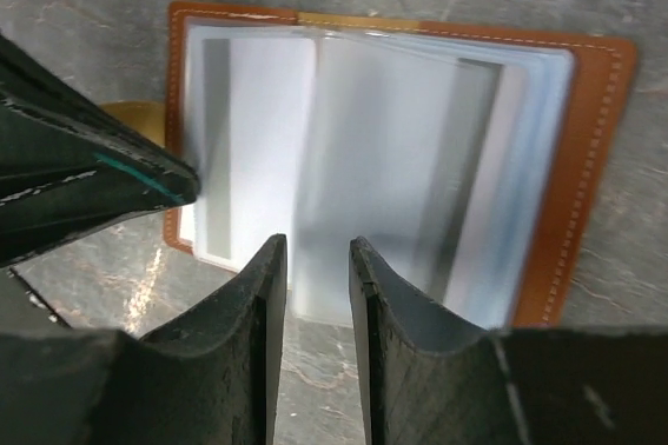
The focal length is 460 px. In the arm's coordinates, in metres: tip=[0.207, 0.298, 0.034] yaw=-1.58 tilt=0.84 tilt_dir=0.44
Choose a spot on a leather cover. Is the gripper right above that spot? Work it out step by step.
Leather cover: pixel (606, 60)
Where the gripper would land: (336, 235)
Offset right in the image ≈ 0.078 m
Offset up in the image ≈ 0.056 m
Image right, in the arm's axes = (cos(yaw), sin(yaw)) = (cos(-1.58), sin(-1.58)) = (-0.009, -1.000)
Image up, in the arm's axes = (-sin(yaw), cos(yaw)) = (1.000, -0.009)
Move = offset right * image right + offset up * image up = 0.078 * (-0.009, -1.000) + 0.056 * (1.000, -0.009) = (0.055, -0.079) m
Target = tip + move = (0.207, 0.298) + (0.055, -0.079) = (0.262, 0.219) m
Length of the move = sqrt(0.055^2 + (-0.079)^2) = 0.096 m
Lined up (within 0.02 m)? 0.096 >= 0.02, so no
